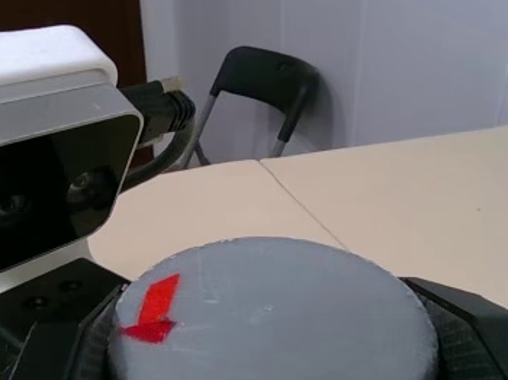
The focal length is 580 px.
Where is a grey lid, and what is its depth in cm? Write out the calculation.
Location: (289, 374)
Edges: (112, 362), (434, 362)
Span in the image = 434 − 112 = 322 px
Real span ≈ 4.3 cm
Depth = focal length × real span ÷ span in the image = 580 × 4.3 ÷ 322 = 7.7 cm
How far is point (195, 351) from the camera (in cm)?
7.9
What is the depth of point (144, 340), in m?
0.083
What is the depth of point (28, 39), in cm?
11.3
